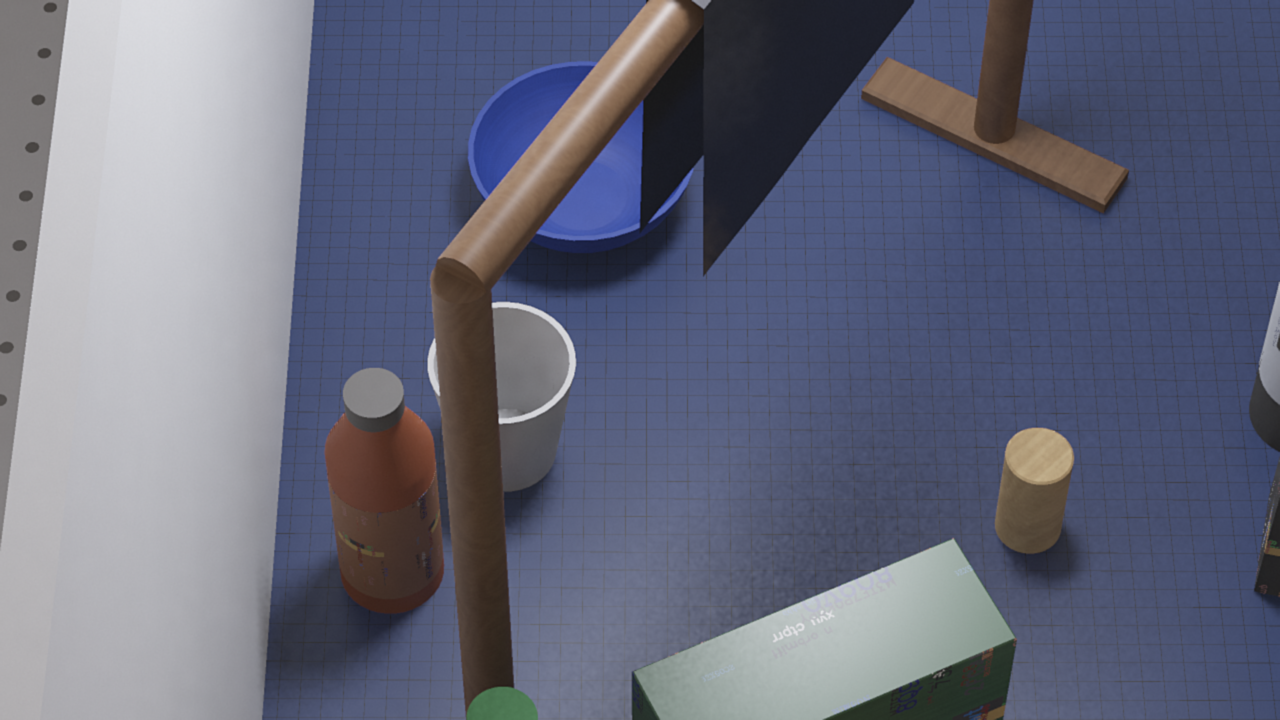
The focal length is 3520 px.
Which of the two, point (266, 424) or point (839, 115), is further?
point (839, 115)

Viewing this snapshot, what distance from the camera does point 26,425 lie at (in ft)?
4.000

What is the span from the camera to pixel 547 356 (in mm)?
1888

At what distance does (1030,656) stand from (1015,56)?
1.137 ft

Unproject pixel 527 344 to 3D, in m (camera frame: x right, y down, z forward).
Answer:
(-0.060, -0.008, 1.892)

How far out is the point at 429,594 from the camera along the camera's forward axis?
6.116 ft

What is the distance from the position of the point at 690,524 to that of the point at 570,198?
0.749 ft

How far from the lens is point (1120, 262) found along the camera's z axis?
1.995m

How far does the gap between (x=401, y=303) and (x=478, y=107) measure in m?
0.147

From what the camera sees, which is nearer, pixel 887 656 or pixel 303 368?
pixel 887 656

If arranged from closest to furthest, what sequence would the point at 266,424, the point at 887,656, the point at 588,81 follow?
1. the point at 588,81
2. the point at 887,656
3. the point at 266,424

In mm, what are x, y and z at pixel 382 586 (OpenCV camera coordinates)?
(-135, 118, 1840)

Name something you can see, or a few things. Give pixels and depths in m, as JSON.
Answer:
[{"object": "bottle", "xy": [384, 497], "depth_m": 1.770}]

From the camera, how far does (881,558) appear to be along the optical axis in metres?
1.882

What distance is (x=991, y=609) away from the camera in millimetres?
1592

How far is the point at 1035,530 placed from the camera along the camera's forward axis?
73.38 inches

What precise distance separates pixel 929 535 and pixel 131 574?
63.8 cm

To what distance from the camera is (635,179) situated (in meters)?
2.023
